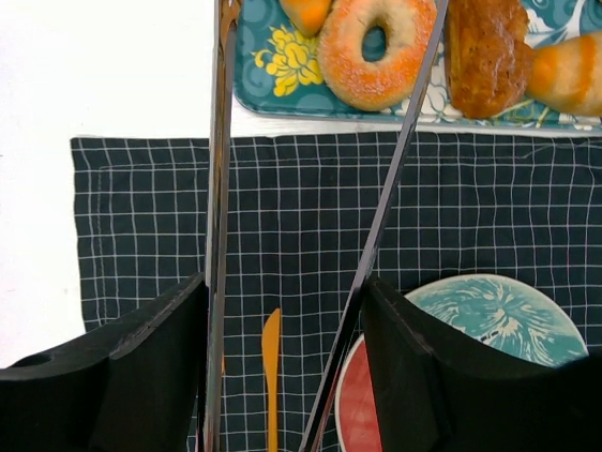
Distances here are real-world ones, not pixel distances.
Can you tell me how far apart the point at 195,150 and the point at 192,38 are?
0.275 feet

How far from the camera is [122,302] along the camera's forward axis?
331mm

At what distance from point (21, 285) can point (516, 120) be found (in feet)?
1.366

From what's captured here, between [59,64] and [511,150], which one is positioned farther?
[511,150]

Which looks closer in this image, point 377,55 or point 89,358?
point 89,358

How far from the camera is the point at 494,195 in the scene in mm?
342

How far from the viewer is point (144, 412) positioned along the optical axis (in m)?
0.088

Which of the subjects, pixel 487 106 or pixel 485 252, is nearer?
pixel 487 106

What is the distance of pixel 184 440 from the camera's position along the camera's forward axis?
4.61 inches

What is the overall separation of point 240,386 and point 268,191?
0.535ft

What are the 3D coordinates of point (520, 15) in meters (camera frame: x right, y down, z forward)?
(0.158, -0.152, 0.302)

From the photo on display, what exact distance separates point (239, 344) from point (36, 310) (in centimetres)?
16.3

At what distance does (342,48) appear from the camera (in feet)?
0.956

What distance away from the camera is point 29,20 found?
308 mm

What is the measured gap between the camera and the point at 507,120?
335mm

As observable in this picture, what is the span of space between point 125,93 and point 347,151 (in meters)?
0.175

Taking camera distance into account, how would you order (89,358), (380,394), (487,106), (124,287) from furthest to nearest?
(124,287)
(487,106)
(380,394)
(89,358)

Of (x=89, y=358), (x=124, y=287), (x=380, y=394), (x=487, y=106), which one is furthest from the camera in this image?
(x=124, y=287)

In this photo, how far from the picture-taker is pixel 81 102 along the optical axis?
31.6 centimetres

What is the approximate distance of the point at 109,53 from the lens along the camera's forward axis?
0.314m

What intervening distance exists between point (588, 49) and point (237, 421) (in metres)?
0.395

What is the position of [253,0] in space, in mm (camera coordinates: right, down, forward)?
(-36, -168, 313)

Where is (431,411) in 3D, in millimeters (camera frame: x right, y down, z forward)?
(22, 31, 68)
